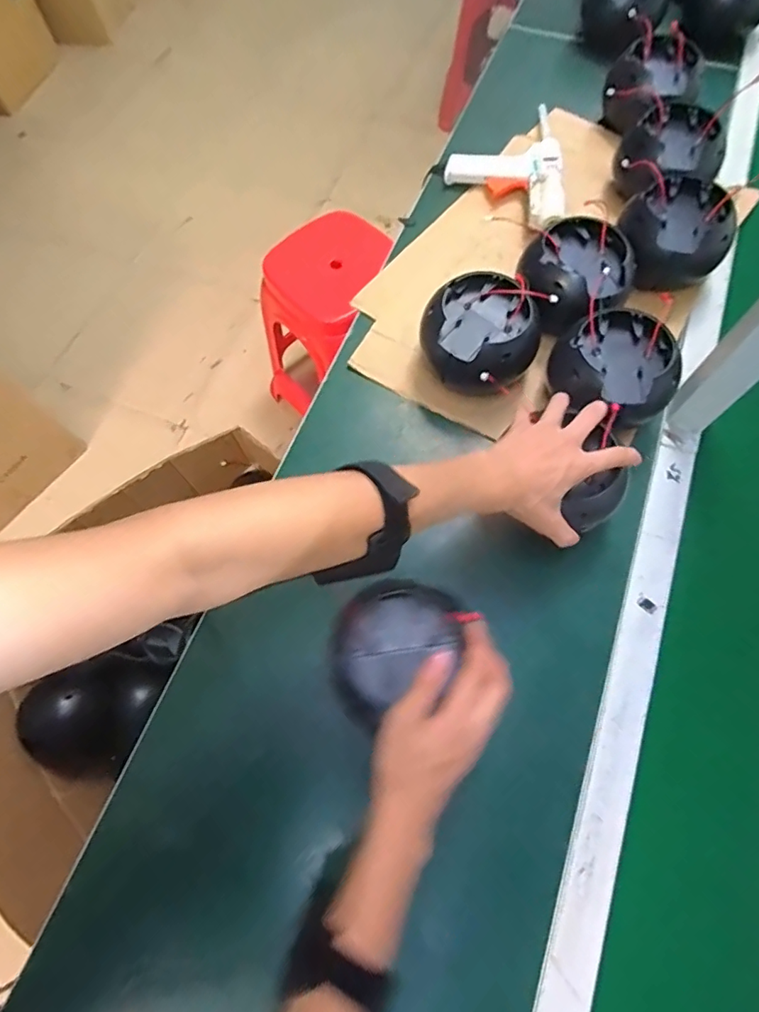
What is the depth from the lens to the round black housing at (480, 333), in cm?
57.9
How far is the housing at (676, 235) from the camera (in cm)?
62.2
